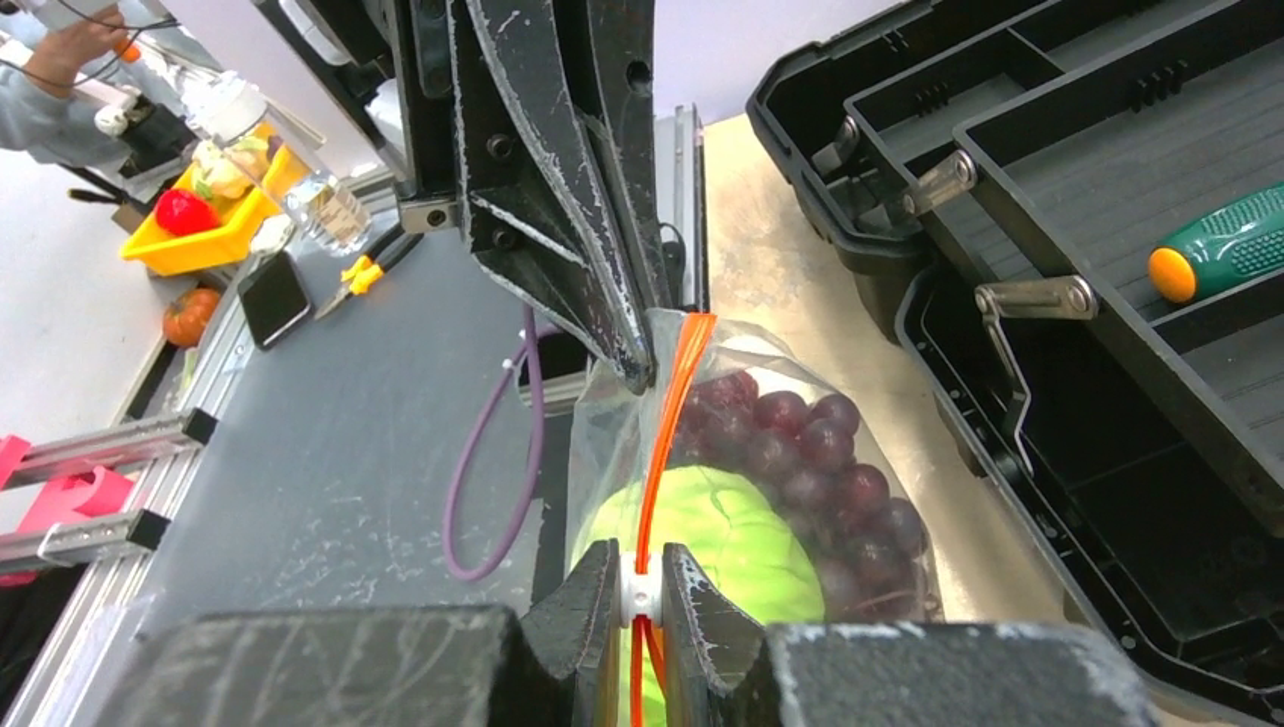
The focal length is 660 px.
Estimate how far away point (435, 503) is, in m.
0.490
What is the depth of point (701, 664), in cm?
7.2
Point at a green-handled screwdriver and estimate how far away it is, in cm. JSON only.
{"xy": [1224, 250], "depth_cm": 17.5}
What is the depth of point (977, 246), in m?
0.266
